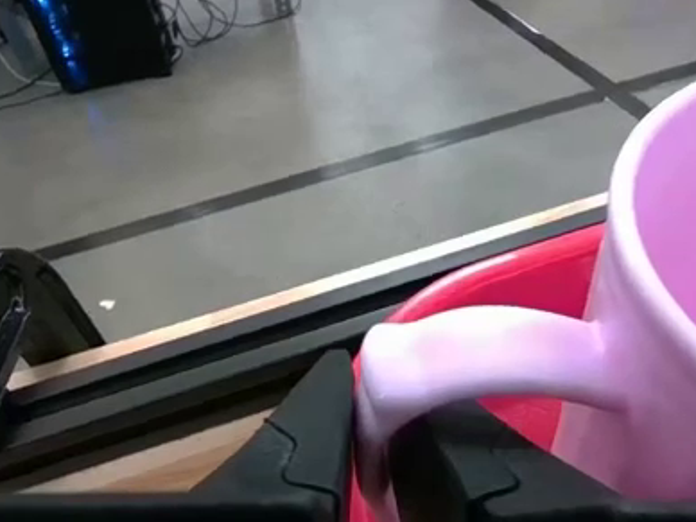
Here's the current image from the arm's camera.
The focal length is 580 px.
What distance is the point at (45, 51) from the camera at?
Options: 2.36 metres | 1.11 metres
2.36 metres
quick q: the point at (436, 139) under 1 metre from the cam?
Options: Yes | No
No
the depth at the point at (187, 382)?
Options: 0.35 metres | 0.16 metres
0.16 metres
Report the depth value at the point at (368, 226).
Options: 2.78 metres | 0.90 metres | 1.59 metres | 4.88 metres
1.59 metres
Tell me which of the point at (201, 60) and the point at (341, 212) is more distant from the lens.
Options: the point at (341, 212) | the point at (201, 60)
the point at (201, 60)
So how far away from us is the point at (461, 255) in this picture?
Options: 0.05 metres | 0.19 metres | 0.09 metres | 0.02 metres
0.19 metres
